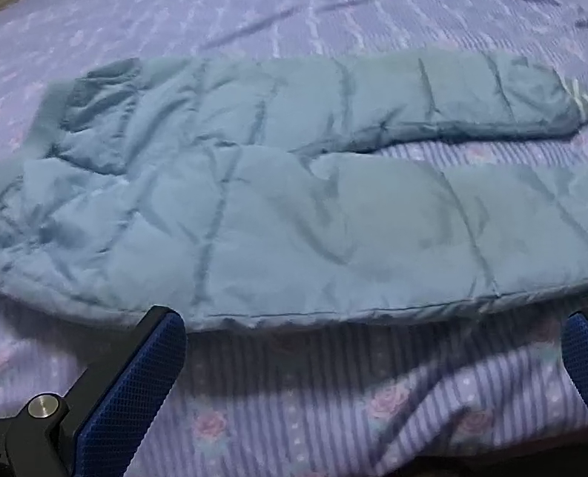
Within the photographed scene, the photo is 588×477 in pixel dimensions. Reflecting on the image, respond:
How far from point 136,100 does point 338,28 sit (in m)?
0.277

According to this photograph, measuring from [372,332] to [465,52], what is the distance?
0.281m

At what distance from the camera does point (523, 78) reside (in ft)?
1.089

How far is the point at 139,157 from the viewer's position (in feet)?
1.119

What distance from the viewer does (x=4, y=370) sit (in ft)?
0.798

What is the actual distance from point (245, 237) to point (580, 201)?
197 mm

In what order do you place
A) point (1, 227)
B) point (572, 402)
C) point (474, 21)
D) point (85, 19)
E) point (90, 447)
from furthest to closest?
point (85, 19) > point (474, 21) > point (1, 227) > point (572, 402) > point (90, 447)

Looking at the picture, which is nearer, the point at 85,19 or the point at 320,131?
the point at 320,131

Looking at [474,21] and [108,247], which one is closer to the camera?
[108,247]

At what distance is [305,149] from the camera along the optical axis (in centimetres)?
31.5

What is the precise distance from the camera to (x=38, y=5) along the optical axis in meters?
1.020

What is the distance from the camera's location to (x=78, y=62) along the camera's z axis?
0.533 m

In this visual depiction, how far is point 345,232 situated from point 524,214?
10.3cm

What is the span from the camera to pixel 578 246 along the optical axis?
0.208 metres

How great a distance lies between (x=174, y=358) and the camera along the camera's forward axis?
0.372 feet

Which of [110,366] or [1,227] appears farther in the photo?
[1,227]

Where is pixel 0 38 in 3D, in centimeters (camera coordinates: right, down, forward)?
(-66.0, -38.9, 77.1)

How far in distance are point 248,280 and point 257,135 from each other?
149mm

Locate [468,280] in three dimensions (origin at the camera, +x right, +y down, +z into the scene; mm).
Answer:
(81, 21, 203)

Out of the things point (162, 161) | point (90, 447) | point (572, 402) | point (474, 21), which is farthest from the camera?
point (474, 21)

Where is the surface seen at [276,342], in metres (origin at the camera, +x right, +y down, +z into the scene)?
(-0.010, 0.055, 0.240)

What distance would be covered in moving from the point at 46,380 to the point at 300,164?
208 mm

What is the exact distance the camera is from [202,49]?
504 mm
